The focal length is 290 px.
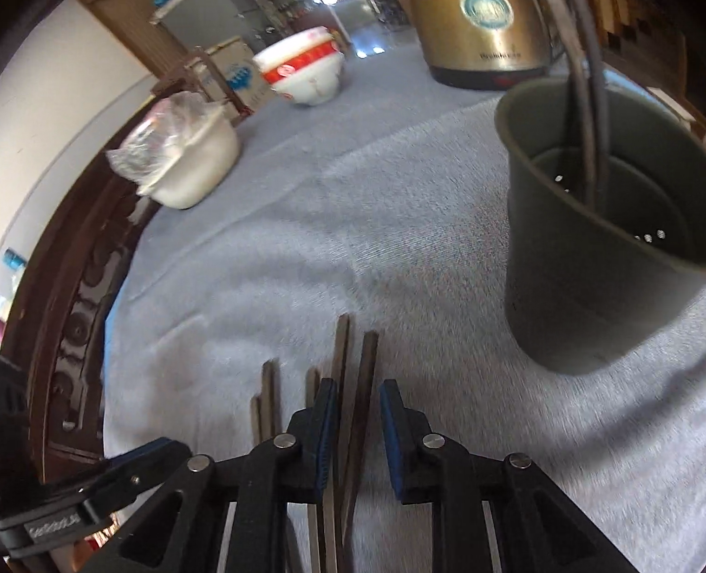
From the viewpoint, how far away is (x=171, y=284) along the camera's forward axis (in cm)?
27.6

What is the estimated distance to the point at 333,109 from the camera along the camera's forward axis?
1.016 ft

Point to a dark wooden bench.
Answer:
(72, 318)

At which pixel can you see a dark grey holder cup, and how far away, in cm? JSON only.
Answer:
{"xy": [591, 280], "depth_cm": 4.9}

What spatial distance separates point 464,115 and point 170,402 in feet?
1.162

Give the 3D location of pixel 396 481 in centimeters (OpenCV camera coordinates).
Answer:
(1.2, 5.5, 6.6)

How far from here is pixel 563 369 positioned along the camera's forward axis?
9.3cm

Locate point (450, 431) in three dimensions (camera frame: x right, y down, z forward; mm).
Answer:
(43, 62, 107)

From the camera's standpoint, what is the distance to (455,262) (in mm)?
146

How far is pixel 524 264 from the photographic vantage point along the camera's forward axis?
7.6cm

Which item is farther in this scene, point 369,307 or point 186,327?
point 186,327

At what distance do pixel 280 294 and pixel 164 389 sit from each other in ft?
0.480

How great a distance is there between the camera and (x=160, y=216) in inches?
16.60

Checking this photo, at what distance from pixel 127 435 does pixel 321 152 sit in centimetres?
35.9

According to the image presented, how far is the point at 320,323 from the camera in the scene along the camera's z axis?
0.163 metres

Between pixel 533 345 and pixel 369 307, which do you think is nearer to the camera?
pixel 533 345

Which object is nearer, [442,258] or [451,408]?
[451,408]

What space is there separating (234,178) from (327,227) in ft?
0.686

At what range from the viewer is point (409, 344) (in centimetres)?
13.5
